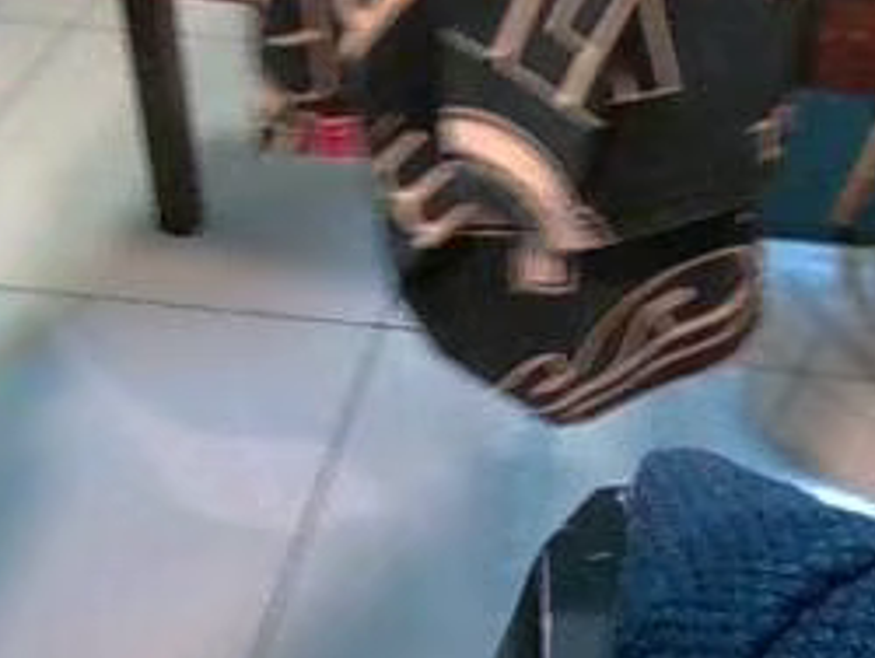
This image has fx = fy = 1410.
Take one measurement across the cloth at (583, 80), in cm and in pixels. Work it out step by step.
Real size ≈ 19.4 cm
Edges: (265, 48), (781, 100)
Apparent size = √((781 − 265)² + (100 − 48)²) = 519 px
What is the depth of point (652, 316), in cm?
54.7
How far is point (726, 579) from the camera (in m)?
0.077
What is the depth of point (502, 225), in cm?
51.2
